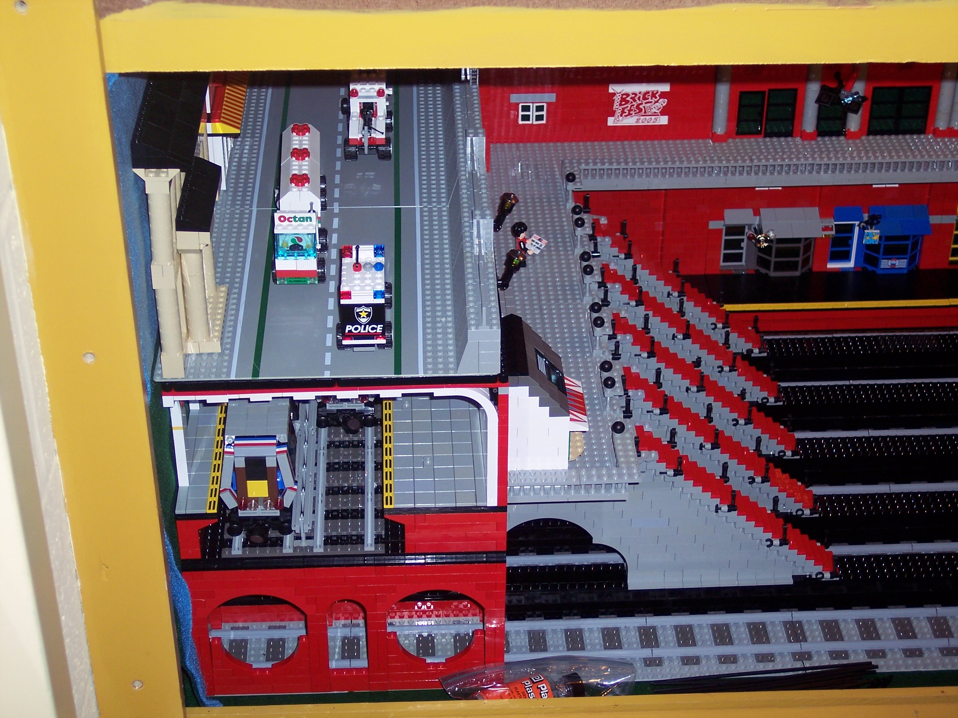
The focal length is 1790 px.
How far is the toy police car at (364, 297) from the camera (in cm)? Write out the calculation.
Edges: (364, 245), (364, 350)
Physical span ≈ 8.0 cm
Span in the image = 350 − 245 = 105 px
Distance = focal length × physical span ÷ span in the image = 1790 × 8.0 ÷ 105 = 136.4 cm
